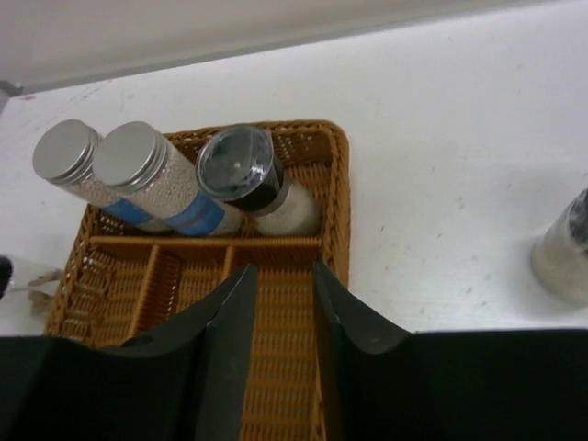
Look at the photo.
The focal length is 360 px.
[request] What's the z-distance of the spot at pixel [377, 197] from the camera? Roughly is fine.
[reply] Approx. 37 cm.
[request] What's the depth of the spot at pixel [548, 156] in this frame? Roughly is fine.
[reply] Approx. 33 cm.
[request] Judging from the image, how far is the spot at pixel [221, 158] from the dark-lidded shaker located at [240, 170]? Roughly is fine.
[reply] Approx. 2 cm.
[request] Give me the range from the camera to the dark-lidded shaker located at [240, 170]. Roughly is fine.
[reply] Approx. 25 cm.
[request] distance from camera to the spot at pixel [401, 322]? Roughly is fine.
[reply] Approx. 32 cm.
[request] The spot at pixel [384, 299] or the spot at pixel [221, 158], which one's closer?
[reply] The spot at pixel [221, 158].
[request] What's the camera depth reading for the spot at pixel [64, 184]? Roughly is fine.
[reply] Approx. 30 cm.
